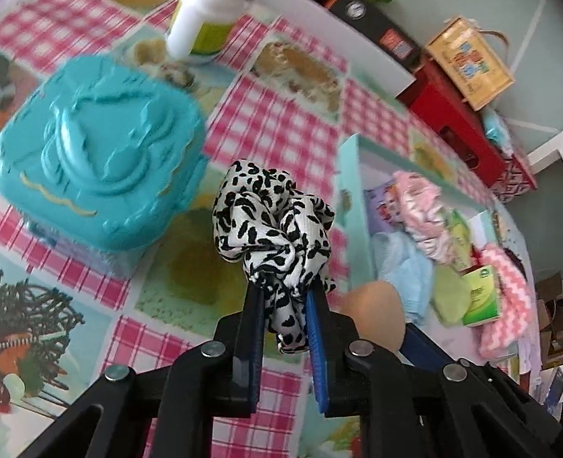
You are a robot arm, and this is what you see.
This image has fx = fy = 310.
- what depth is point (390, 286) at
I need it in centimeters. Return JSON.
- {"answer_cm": 15.9}
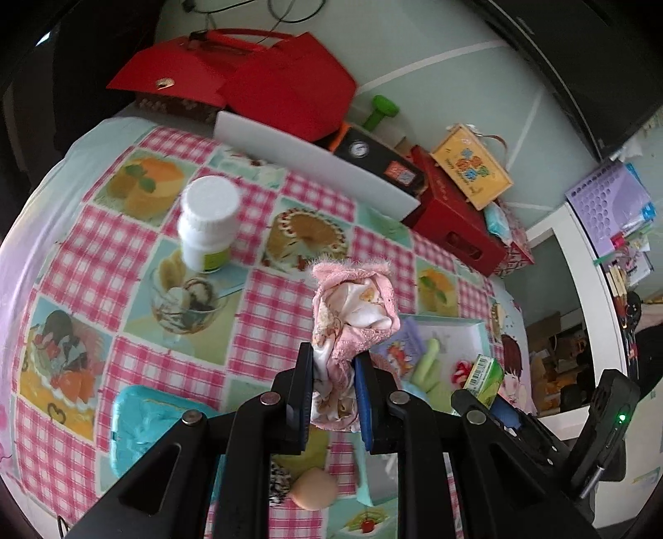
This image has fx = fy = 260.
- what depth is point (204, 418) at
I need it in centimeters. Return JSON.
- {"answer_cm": 6.6}
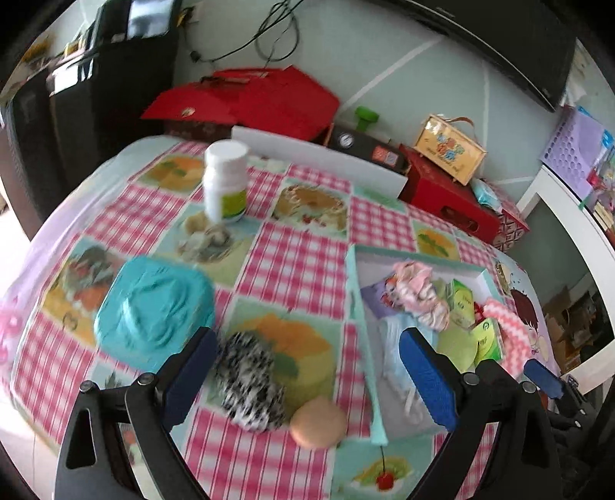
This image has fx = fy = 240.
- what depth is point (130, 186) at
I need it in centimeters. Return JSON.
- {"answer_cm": 28.9}
